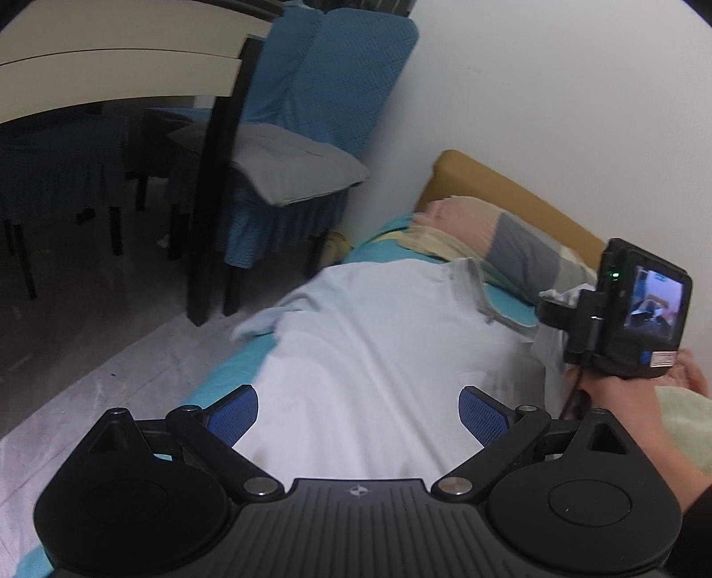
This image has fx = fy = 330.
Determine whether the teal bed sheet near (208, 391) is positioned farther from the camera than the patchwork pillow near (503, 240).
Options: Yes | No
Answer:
No
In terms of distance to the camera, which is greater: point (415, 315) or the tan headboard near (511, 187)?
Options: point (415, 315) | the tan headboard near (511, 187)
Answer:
the tan headboard near (511, 187)
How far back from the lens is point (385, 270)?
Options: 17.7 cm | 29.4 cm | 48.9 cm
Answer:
48.9 cm
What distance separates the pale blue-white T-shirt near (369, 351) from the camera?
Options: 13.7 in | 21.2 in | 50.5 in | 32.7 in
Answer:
13.7 in
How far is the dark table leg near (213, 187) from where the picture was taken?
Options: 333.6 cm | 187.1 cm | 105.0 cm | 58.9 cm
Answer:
58.9 cm
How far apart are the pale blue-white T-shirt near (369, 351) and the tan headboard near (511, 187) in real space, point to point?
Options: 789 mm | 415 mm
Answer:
789 mm
